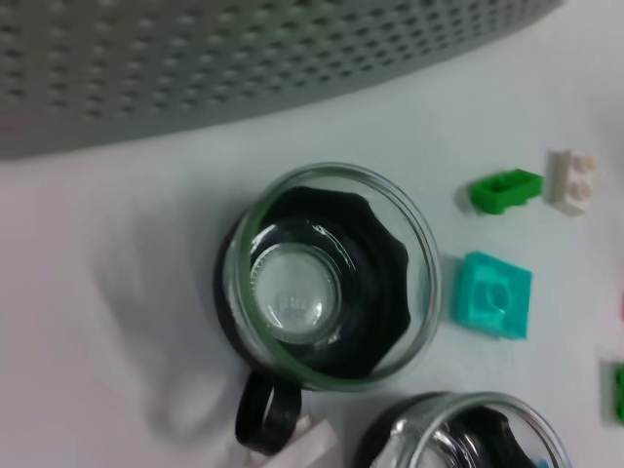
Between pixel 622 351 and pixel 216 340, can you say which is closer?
pixel 216 340

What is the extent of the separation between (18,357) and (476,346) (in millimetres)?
186

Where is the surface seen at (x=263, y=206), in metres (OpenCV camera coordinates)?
(-0.014, -0.010, 0.192)

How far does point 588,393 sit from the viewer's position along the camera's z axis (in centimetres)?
28.8

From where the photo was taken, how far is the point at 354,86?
0.799 ft

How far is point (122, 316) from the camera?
0.692 feet

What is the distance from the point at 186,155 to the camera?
0.771ft

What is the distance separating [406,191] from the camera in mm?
273

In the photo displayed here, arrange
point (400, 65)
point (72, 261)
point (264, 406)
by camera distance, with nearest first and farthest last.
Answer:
point (264, 406)
point (72, 261)
point (400, 65)

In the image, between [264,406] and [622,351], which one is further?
[622,351]

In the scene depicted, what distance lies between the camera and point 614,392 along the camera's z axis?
29.5 cm

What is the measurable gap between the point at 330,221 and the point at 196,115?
0.203 ft

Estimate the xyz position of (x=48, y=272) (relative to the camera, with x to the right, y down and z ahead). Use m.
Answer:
(-0.088, 0.012, 0.205)

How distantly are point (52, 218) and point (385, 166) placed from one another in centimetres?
14.2

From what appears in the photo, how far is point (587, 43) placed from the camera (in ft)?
1.15

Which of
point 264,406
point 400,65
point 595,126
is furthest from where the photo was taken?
point 595,126

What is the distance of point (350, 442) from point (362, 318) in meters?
0.05

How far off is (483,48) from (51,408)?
263 millimetres

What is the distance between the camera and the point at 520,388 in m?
0.27

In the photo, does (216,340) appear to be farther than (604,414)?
No

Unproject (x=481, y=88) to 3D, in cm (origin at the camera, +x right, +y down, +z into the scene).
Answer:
(9.0, -7.7, 30.7)

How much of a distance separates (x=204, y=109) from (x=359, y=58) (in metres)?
0.06

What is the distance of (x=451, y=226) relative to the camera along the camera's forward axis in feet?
0.92
